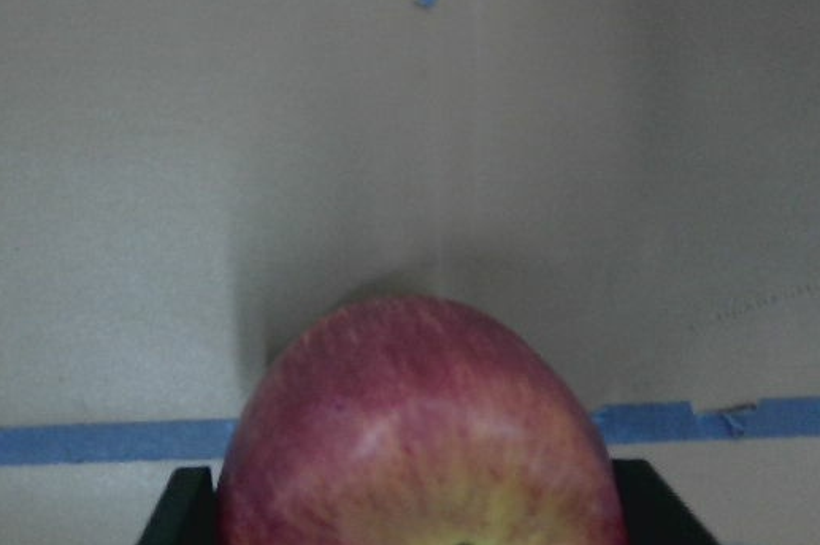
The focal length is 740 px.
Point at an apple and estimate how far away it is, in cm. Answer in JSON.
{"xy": [411, 460], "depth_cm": 12.8}
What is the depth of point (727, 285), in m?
0.172
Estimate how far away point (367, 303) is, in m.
0.165
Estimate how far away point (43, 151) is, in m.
0.171
